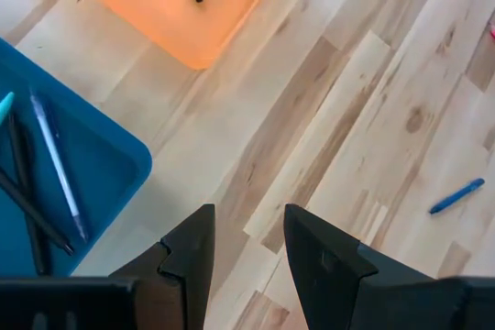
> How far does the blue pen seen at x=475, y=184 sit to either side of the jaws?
0.296 m right
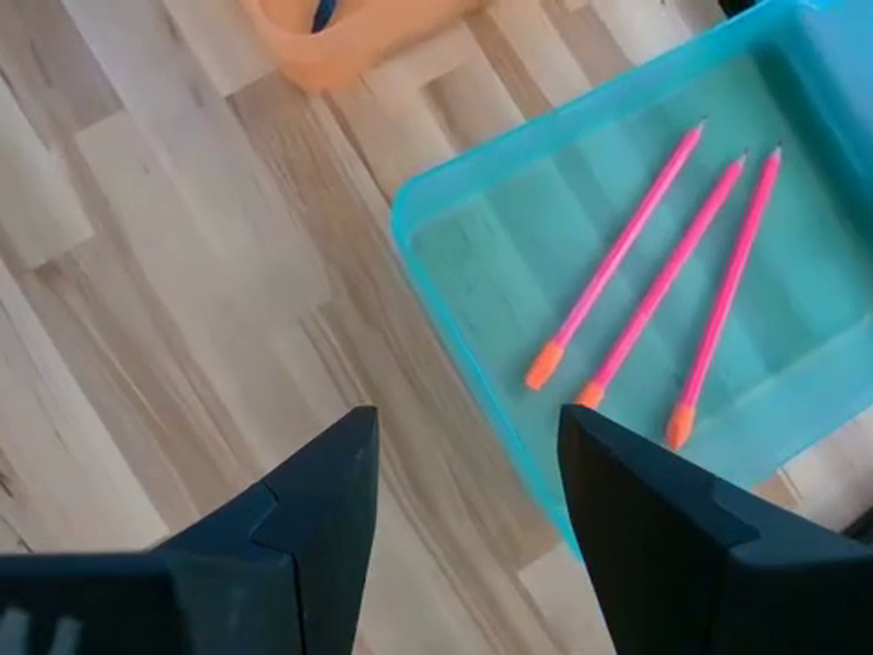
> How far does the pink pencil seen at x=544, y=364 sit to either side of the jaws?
0.053 m right
